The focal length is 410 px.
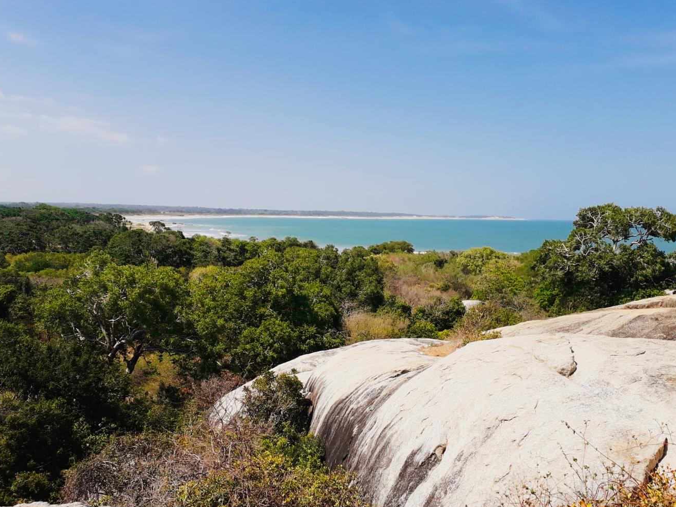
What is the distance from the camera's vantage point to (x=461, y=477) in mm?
6478

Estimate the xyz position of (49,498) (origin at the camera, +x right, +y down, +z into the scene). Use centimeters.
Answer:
(-763, 649, 1025)

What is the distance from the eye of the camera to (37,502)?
202 inches

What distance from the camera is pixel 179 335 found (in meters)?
22.1

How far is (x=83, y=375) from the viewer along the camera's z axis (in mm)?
15035

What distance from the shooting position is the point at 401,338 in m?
18.3

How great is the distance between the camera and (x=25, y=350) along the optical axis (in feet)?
49.9

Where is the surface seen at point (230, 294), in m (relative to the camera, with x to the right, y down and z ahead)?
(-5.75, 2.25, 21.59)

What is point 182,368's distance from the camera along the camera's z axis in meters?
23.2

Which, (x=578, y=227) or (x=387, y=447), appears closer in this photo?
(x=387, y=447)

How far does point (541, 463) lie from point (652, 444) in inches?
55.2

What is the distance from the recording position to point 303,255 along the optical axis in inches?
1397

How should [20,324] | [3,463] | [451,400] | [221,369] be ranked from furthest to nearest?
1. [20,324]
2. [221,369]
3. [3,463]
4. [451,400]

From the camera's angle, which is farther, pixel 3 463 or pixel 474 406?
pixel 3 463

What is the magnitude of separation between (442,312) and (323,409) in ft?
58.6

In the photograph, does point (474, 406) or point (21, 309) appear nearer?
point (474, 406)

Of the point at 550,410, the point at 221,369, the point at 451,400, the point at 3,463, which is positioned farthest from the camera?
the point at 221,369

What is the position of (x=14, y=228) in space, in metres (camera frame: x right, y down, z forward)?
(-53.67, -4.08, 65.67)

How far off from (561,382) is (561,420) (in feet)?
4.27

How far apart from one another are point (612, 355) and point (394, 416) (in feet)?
14.9

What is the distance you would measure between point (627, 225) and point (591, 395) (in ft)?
77.0

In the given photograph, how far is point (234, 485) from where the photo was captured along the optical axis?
7.42 metres

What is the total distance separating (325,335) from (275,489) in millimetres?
14963
